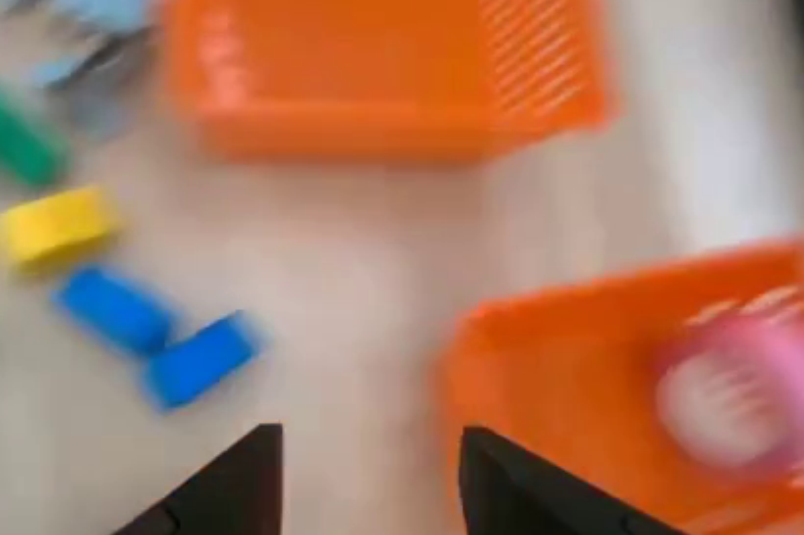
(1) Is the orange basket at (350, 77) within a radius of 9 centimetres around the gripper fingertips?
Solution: No
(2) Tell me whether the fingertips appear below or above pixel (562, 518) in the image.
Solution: Above
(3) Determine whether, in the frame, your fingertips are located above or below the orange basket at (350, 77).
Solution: Below
